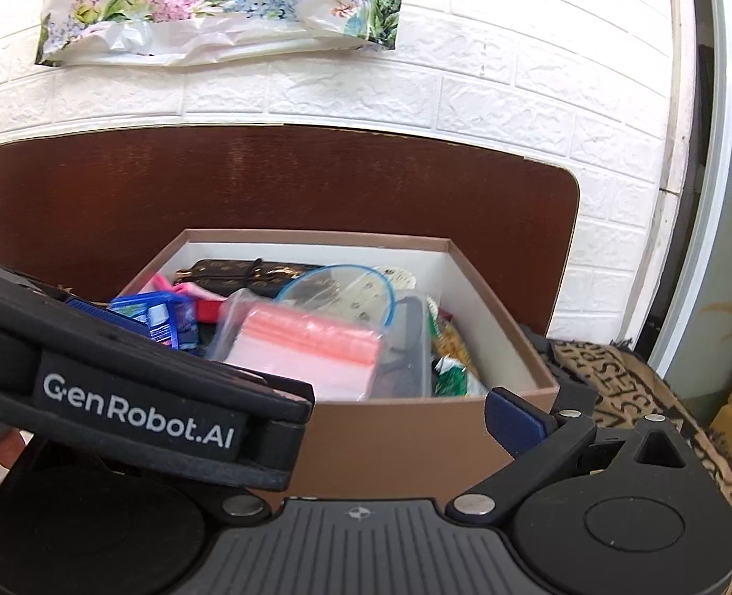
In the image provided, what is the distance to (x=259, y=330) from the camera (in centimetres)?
25.6

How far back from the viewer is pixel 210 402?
6.1 centimetres

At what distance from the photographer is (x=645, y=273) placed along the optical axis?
1.766 ft

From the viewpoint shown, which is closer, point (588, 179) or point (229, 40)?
point (229, 40)

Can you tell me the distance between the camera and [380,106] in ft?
1.375

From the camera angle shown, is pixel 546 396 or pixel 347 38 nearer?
pixel 546 396

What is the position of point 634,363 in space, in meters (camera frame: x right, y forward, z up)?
(0.365, 0.441, -0.090)

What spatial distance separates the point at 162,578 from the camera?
3.6cm

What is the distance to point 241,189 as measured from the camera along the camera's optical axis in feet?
1.340

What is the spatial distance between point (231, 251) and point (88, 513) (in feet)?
1.296

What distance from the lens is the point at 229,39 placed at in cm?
34.3

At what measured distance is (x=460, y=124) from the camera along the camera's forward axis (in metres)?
0.436

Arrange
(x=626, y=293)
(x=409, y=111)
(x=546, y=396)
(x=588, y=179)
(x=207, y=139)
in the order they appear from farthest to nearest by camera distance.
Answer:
(x=626, y=293) > (x=588, y=179) > (x=409, y=111) > (x=207, y=139) > (x=546, y=396)

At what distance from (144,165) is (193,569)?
0.457 m

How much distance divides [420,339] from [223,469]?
0.232 meters

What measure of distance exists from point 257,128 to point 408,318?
0.852ft

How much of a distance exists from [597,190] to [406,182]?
301 millimetres

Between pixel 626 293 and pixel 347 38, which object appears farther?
pixel 626 293

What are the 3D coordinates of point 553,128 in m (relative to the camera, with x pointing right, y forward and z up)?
(0.248, 0.446, 0.223)

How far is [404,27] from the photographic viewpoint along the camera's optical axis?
0.381 meters

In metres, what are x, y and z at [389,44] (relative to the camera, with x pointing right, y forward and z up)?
(0.026, 0.348, 0.261)

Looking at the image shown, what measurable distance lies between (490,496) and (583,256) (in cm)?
56.6

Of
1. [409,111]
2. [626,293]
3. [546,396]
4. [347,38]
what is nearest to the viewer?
[546,396]
